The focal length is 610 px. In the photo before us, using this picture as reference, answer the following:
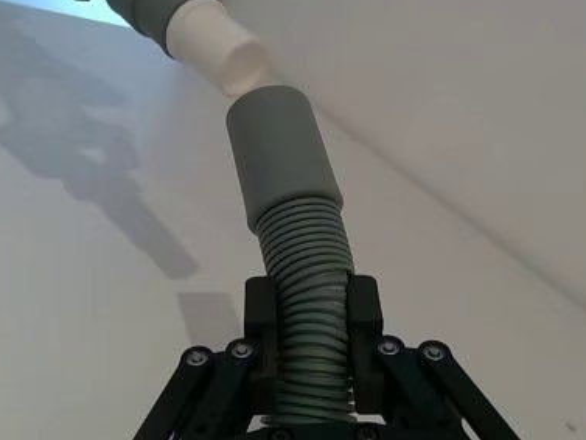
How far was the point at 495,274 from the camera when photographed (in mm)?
533

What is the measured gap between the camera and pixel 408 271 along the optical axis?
0.472 m

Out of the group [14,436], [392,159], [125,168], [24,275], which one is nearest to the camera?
[14,436]

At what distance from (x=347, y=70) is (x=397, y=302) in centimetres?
41.0

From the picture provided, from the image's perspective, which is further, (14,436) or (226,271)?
(226,271)

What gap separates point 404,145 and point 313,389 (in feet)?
1.877

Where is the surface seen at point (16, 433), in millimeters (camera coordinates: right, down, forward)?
(-102, 79, 224)

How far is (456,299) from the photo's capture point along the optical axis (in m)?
0.463

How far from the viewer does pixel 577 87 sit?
54.2cm

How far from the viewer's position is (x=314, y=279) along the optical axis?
0.165 m

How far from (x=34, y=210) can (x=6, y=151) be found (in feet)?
0.241

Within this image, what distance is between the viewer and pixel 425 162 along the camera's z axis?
0.676 meters

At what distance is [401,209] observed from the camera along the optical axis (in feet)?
1.914

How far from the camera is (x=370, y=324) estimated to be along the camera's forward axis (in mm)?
156

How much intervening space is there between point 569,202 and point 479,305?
159 mm

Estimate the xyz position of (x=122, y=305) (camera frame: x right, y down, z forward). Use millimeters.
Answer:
(-88, 44, 315)

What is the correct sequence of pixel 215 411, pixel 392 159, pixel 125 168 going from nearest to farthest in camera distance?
pixel 215 411 → pixel 125 168 → pixel 392 159

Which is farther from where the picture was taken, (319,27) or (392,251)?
(319,27)

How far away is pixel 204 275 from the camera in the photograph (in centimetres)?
35.9

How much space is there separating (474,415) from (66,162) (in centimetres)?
36.5

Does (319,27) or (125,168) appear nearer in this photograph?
(125,168)

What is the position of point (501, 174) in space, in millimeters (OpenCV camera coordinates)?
(206, -45, 606)

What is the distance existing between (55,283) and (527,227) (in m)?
0.443
